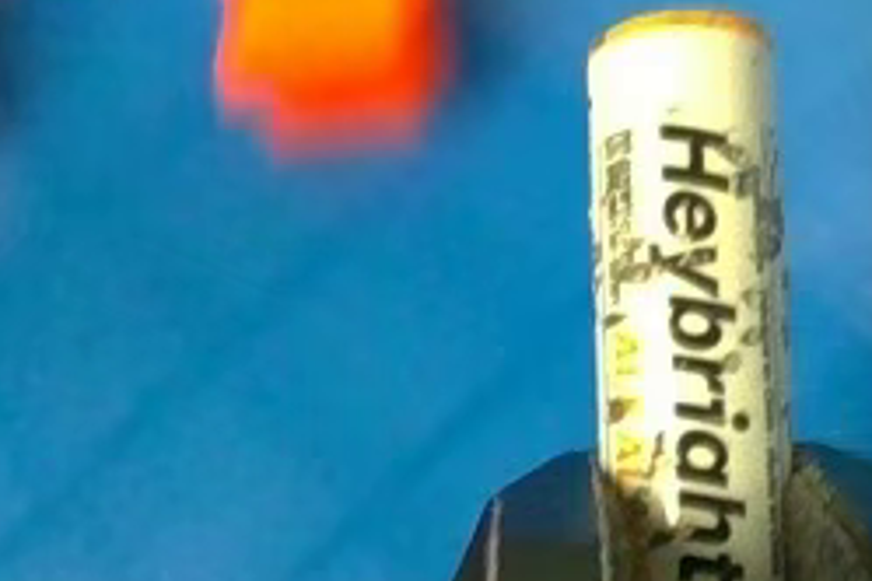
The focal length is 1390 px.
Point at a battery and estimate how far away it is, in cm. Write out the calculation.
Pixel: (688, 243)
Edges: (596, 351), (785, 343)
Size in the image = sqrt((785 - 596)**2 + (351 - 343)**2) = 189 px
True size ~ 1.3 cm
Depth = focal length * true size / size in the image = 1390 * 1.3 / 189 = 9.6 cm
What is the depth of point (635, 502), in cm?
9.5
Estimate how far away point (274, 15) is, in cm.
16.7
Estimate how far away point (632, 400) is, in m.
0.097
